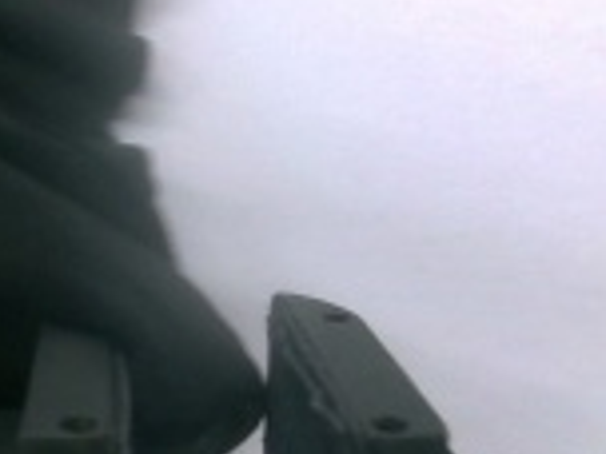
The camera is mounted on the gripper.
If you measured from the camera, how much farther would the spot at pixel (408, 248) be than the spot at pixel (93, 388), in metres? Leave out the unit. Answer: 0.102
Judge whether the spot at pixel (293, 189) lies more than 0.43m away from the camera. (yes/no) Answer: No
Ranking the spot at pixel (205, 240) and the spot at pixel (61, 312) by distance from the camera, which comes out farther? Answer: spot at pixel (205, 240)
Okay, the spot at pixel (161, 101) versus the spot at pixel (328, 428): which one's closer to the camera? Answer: spot at pixel (328, 428)
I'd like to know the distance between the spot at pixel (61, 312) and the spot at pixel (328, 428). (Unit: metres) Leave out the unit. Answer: 0.037
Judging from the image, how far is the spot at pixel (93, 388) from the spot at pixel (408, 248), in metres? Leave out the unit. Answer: 0.110
